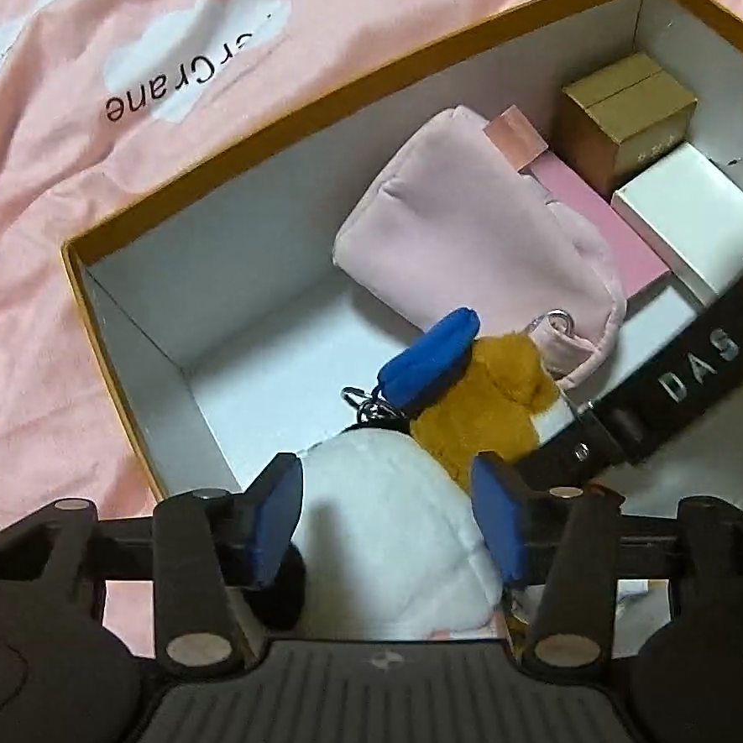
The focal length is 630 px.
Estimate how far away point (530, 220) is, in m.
0.248
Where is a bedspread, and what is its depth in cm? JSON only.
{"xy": [133, 13], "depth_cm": 37.6}
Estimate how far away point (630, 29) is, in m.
0.283
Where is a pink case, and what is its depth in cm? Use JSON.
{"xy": [450, 228], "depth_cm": 25.4}
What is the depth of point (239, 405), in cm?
28.6
